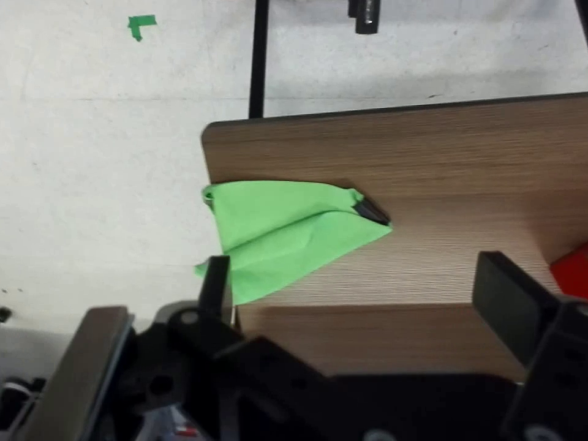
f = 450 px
**Question:** Is the spot at pixel (490, 136) farther from the camera than the spot at pixel (291, 188)?
**Answer:** no

**Question:** Which one is more in the foreground, the spot at pixel (49, 316) or the spot at pixel (293, 359)?
**Answer:** the spot at pixel (293, 359)

**Question:** depth from camera for the spot at pixel (19, 234)
Use cm.
**Answer:** approximately 187.4 centimeters

**Question:** Let me know the depth of the spot at pixel (103, 325). Use cm.
**Answer:** approximately 10.5 centimeters

**Question:** What is the depth value of the spot at pixel (512, 68)? Use cm.
**Answer:** approximately 127.5 centimeters

**Question:** Give an estimate of the distance between the spot at pixel (103, 325) and the spot at pixel (512, 68). Use cm.
**Answer:** approximately 141.3 centimeters

**Question:** In three-dimensional space, how far apart are the spot at pixel (490, 136) and the spot at pixel (291, 188)? Use cm.
**Answer:** approximately 23.9 centimeters

